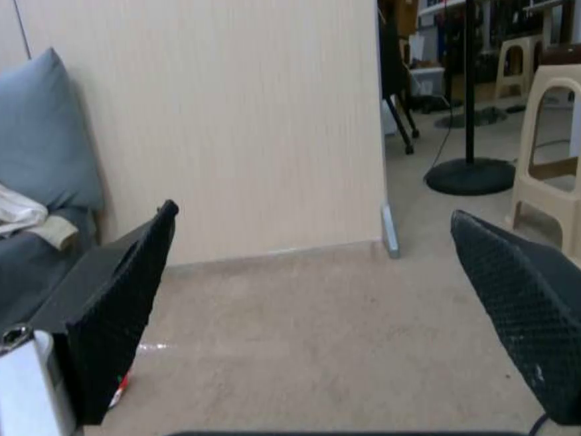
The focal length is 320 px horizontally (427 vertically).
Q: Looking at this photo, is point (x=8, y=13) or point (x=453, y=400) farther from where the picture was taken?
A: Measured from the camera, the farther of point (x=8, y=13) and point (x=453, y=400) is point (x=8, y=13).
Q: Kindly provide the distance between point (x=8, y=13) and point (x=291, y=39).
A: Point (x=8, y=13) and point (x=291, y=39) are 105.6 centimetres apart.
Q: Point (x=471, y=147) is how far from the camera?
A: From the look of it, point (x=471, y=147) is 156.2 centimetres from the camera.
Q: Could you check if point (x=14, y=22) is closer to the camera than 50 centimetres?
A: no
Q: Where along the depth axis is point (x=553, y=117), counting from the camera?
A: The distance between the lens and point (x=553, y=117) is 230.6 centimetres.
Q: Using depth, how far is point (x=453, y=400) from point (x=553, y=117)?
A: From point (x=453, y=400) to point (x=553, y=117) it is 243.3 centimetres.
